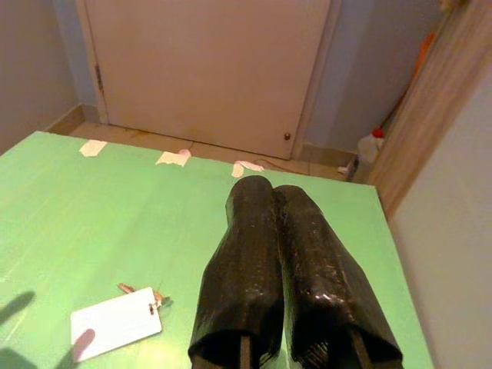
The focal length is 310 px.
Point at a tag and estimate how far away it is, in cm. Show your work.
Location: (116, 324)
Endpoints: (111, 299), (128, 345)
Apparent span = √((128 − 111)² + (345 − 299)²) = 49 px
True span ≈ 4.9 cm
Depth = focal length × true span / apparent span = 310 × 4.9 / 49 = 31.0 cm
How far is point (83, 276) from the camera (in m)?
0.332
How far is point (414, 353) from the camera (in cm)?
31.0
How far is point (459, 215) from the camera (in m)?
0.325
